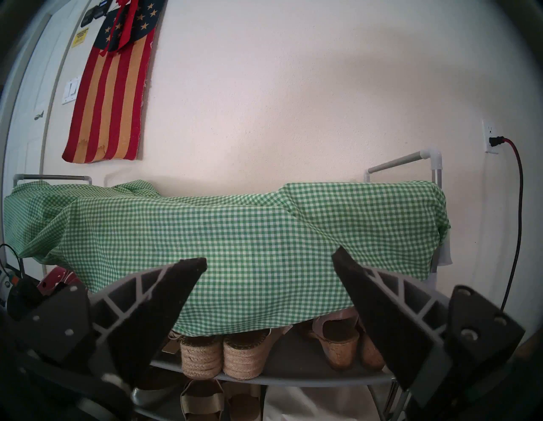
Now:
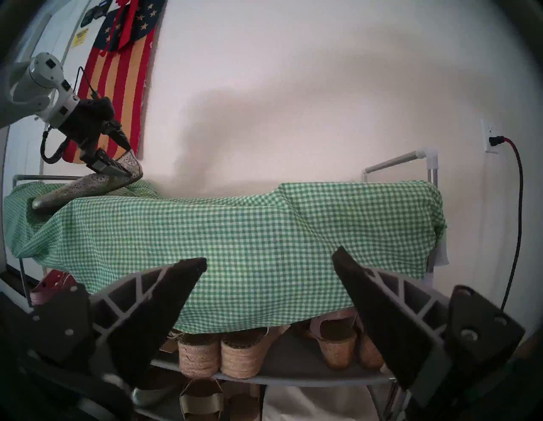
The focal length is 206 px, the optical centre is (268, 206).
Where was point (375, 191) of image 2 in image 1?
[380, 191]
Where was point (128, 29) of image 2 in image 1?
[128, 29]
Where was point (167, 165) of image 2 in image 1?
[168, 165]
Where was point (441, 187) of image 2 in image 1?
[445, 188]
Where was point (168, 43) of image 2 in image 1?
[170, 43]
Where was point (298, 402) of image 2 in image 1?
[299, 402]
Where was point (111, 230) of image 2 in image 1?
[113, 229]
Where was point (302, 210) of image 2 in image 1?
[307, 210]
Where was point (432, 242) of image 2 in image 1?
[436, 242]
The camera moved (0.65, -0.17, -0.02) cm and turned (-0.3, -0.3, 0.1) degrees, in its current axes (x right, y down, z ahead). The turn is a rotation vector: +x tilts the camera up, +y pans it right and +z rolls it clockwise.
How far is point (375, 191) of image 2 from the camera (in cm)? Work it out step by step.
In image 1: (380, 191)
Lens distortion: small
Without the rotation = (380, 191) rotated by (0.3, 0.3, -0.1) degrees = (381, 190)
Disparity in x = 381 − 375 = 6 px, too small to triangulate
Estimated depth ≈ 23.4 cm
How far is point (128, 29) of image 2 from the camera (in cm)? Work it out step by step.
In image 1: (128, 29)
Lens distortion: too large to triangulate
Estimated depth ≈ 59.6 cm
